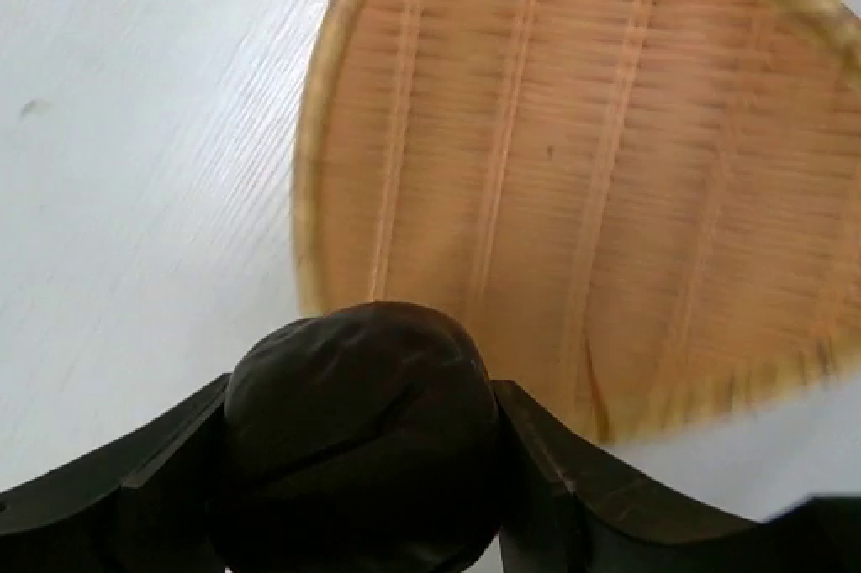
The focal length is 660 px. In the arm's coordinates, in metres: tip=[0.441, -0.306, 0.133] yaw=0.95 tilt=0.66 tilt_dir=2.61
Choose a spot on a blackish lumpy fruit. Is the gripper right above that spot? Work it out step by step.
Blackish lumpy fruit: at (353, 447)
Spot straight below the gripper: (367, 393)
Error right in the picture ≈ 0.002 m
Error up in the picture ≈ 0.004 m
Picture right, in the arm's axes = (cos(yaw), sin(yaw)) = (cos(0.95), sin(0.95)) = (0.582, 0.813)
Picture up, in the arm's axes = (-sin(yaw), cos(yaw)) = (-0.813, 0.582)
Move = error right × picture right + error up × picture up = 0.002 × (0.582, 0.813) + 0.004 × (-0.813, 0.582) = (-0.002, 0.004) m
New position = tip + move = (0.441, -0.306) + (-0.002, 0.004) = (0.439, -0.302) m
Distance to move = √((-0.002)² + 0.004²) = 0.004 m
Lined up (within 0.02 m)? 0.004 < 0.02, so yes
